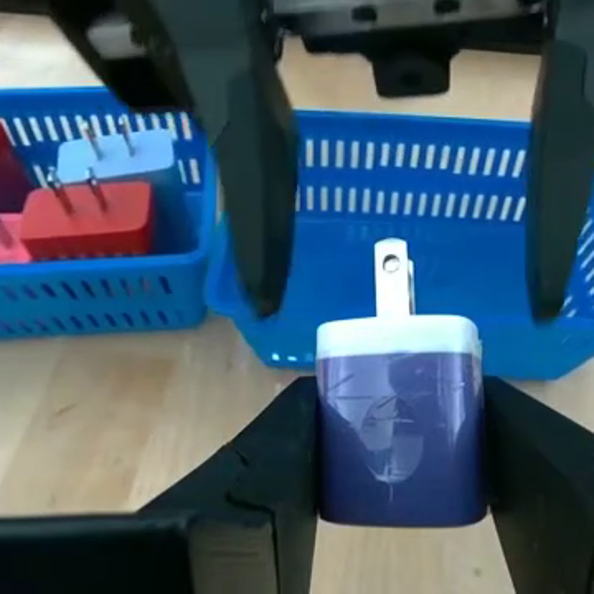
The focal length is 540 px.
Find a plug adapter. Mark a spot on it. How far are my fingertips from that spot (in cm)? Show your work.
Where the fingertips would meet: pixel (394, 396), depth ≈ 11.0 cm
Plug adapter: pixel (400, 410), depth ≈ 8.7 cm
Ahead = object depth - fingertip depth = 8.7 - 11.0 = -2.3 cm
Right of the fingertips ≈ -0.1 cm
Down from the fingertips ≈ -0.2 cm
Total distance = √(ahead² + right² + down²) = √((-2.3)² + (-0.1)² + (-0.2)²) = 2.3 cm
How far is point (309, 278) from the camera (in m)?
0.25
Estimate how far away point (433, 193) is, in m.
0.26
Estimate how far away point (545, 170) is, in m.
0.10
